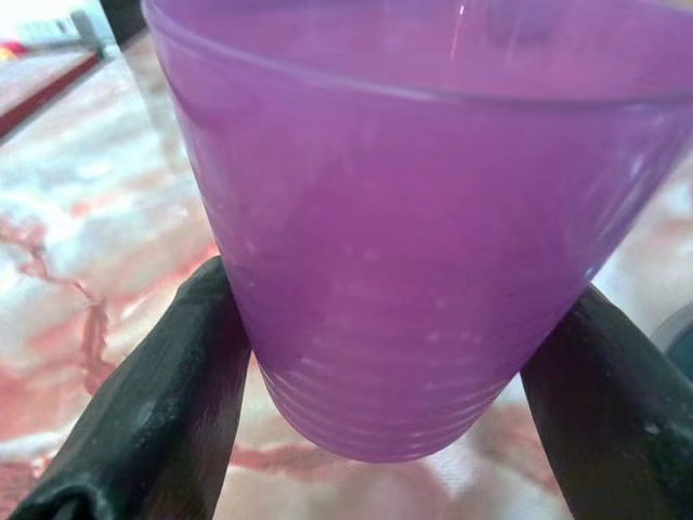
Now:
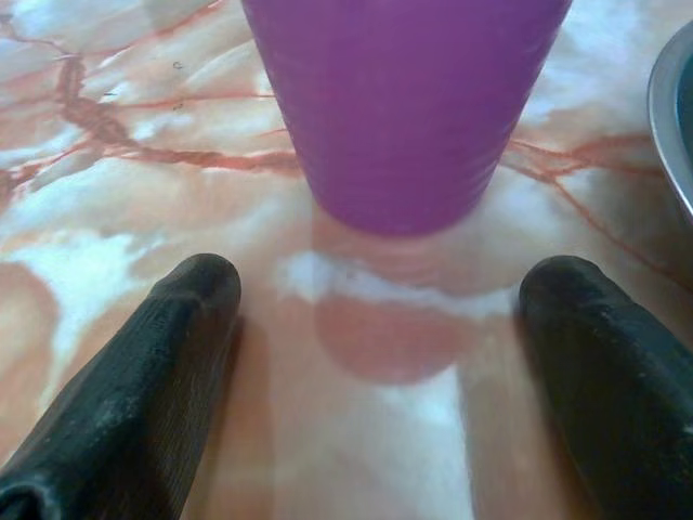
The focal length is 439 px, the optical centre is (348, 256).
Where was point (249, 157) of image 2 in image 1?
[263, 451]
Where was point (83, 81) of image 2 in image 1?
[107, 338]
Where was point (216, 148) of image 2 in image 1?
hidden
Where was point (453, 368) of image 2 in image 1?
out of view
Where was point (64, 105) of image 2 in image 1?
[87, 371]
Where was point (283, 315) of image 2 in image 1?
out of view
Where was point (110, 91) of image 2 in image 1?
hidden
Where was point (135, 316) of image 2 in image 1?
on the gripper
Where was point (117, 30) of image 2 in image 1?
[138, 269]
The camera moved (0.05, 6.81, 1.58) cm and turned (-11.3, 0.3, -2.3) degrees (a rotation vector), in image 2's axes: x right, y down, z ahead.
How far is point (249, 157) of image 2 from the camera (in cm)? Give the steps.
In image 1: (263, 451)
Lens distortion: small
With the camera's turn undone = (263, 451) rotated by (11.3, -0.3, 2.3) degrees = (260, 351)
Shift in y = 351 - 157 = 194 px
Pixels from centre = 351 - 256 = 95 px
Depth = (focal length · move down - pixels from centre · move ahead) / shift = (439 · 6.81 - 95 · 1.58) / 194 = (2989.59 - 150.1) / 194 = 2839.49 / 194 = 14.6 cm
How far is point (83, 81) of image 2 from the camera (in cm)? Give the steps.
In image 1: (107, 338)
Lens distortion: small
With the camera's turn undone = (107, 338) rotated by (11.3, -0.3, 2.3) degrees = (106, 241)
Shift in y = 241 - 81 = 160 px
Pixels from centre = 241 - 256 = -15 px
Depth = (focal length · move down - pixels from centre · move ahead) / shift = (439 · 6.81 - (-15) · 1.58) / 160 = (2989.59 - (-23.7)) / 160 = 3013.29 / 160 = 18.8 cm
